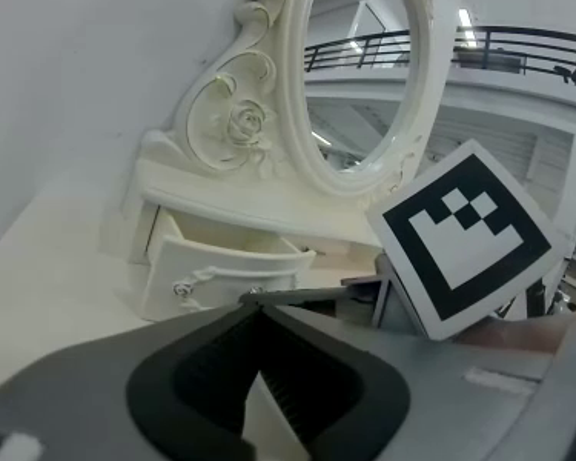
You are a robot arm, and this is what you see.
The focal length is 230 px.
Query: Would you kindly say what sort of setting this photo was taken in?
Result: It appears to be a large indoor space with white walls and an upper level.
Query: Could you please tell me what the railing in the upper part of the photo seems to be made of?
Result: Dark metal, it seems.
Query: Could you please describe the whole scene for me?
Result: A cream-white vanity with carved rose decoration stands against a pale wall, with an oval mirror on top and a small drawer pulled partly open. Dark gripper jaws reach in from the bottom of the view, and a square black-and-white marker is tilted on the right. A railing and bright ceiling lights can be seen in the background.
Query: Estimate depth: the point at (x=72, y=151). Answer in cm. Digits only.
Result: 21.5
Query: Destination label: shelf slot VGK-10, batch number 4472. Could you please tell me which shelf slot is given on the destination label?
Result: The shelf slot given on the label is VGK-10.
